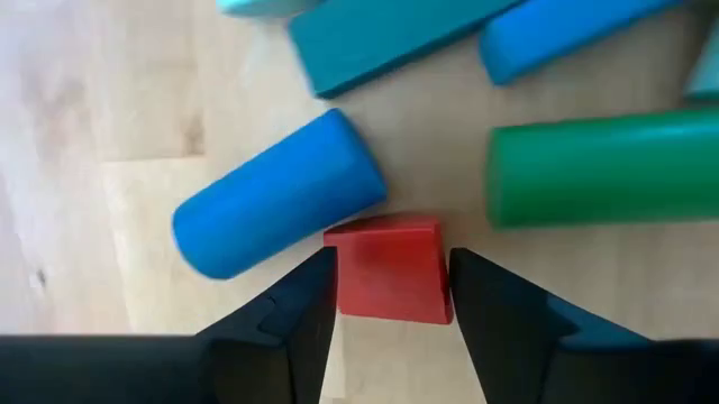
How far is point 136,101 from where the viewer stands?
133 mm

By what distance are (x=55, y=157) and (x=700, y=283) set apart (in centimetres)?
23.5

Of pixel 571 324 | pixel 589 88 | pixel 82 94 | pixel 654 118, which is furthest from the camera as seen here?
pixel 82 94

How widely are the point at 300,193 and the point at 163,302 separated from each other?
0.297ft

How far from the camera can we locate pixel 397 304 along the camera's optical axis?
10.7cm

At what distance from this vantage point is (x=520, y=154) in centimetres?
9.2

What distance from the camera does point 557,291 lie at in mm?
121

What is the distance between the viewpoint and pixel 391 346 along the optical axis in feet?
0.443

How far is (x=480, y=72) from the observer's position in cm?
11.3

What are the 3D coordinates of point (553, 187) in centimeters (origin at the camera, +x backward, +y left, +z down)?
(-9.1, -4.8, -0.4)

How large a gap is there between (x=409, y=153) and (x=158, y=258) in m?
0.107

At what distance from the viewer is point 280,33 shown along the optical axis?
0.395ft

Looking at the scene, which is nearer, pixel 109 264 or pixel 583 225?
pixel 583 225

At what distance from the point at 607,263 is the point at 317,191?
9.6 cm

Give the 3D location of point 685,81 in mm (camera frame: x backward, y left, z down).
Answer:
(-104, -93, -36)

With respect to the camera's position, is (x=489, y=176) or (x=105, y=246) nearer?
(x=489, y=176)

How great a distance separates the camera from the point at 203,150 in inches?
5.22

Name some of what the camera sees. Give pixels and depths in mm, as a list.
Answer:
- blue cylinder [279,193]: 102 mm
- green cylinder [602,167]: 88 mm
- red cube [389,269]: 105 mm
